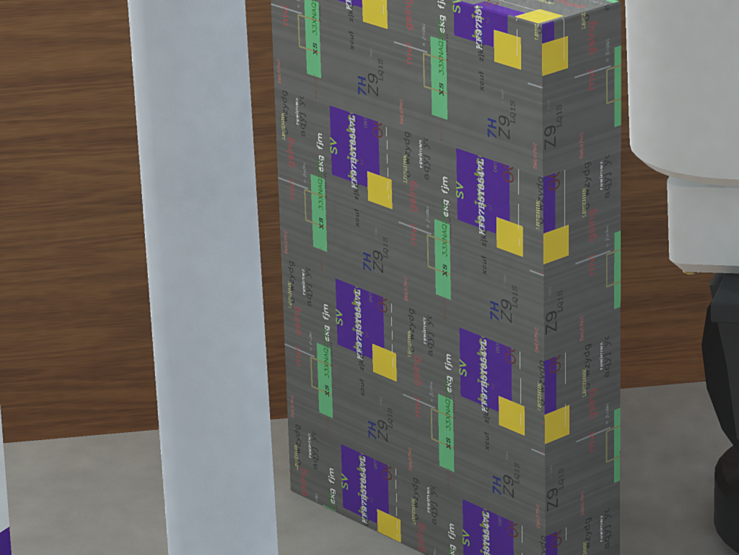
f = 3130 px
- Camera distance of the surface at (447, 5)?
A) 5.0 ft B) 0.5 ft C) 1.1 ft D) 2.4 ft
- A) 5.0 ft
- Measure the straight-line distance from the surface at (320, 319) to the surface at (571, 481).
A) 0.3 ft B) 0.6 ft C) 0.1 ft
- B) 0.6 ft
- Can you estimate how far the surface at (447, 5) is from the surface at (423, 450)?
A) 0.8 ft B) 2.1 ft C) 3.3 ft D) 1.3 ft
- A) 0.8 ft
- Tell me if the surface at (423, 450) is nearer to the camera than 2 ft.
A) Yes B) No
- B) No
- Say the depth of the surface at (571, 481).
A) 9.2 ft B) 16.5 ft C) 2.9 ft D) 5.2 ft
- D) 5.2 ft
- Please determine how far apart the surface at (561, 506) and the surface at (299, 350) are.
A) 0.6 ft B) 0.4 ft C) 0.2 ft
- A) 0.6 ft
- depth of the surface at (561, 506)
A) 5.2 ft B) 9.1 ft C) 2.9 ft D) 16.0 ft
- A) 5.2 ft
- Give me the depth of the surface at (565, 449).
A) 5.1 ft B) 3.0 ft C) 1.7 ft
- A) 5.1 ft
